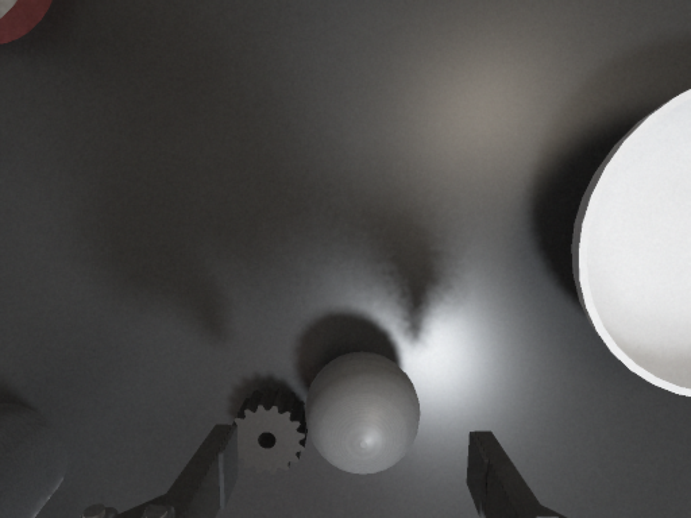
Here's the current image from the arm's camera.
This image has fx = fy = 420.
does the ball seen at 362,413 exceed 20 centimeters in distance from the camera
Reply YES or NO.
NO.

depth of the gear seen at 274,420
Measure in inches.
7.5 inches.

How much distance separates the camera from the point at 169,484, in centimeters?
21.9 centimeters.

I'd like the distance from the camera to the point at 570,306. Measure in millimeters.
199 millimeters.

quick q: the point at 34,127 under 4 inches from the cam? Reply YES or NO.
NO.

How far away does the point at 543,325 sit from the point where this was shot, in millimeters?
201 millimeters.

